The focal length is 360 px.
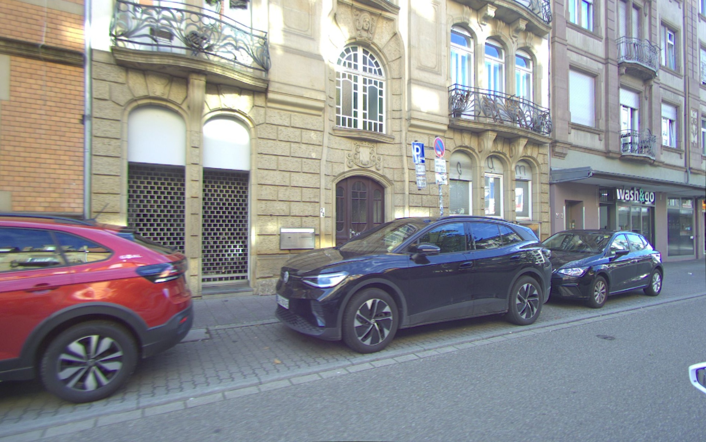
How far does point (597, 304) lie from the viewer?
271 inches

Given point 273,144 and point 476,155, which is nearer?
point 273,144

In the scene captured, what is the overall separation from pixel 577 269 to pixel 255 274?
20.7 ft

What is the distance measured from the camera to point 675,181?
14.5 meters

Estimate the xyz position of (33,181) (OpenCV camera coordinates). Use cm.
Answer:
(-519, -65, 583)

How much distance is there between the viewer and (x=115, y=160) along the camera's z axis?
6362mm

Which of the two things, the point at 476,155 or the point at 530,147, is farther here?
the point at 530,147

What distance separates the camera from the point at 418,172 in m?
7.53

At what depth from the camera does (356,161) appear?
8875 mm

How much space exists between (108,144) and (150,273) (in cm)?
424

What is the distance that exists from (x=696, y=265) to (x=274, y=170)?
52.6 feet

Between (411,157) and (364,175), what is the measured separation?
2025mm

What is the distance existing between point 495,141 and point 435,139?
4412mm

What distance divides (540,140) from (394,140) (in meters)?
5.81

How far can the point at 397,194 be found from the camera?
942 centimetres

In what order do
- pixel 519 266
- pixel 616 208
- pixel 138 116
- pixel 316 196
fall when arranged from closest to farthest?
pixel 519 266
pixel 138 116
pixel 316 196
pixel 616 208

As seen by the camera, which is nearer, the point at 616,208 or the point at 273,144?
the point at 273,144

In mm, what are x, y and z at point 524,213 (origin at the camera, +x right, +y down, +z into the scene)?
(5784, -330, 12364)

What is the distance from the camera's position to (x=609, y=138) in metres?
14.2

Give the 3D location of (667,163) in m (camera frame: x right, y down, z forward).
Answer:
(14.53, -2.70, 16.88)

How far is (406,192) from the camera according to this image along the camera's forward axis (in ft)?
31.0

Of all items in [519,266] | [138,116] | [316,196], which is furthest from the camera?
[316,196]

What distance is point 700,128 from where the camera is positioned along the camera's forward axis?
767 inches
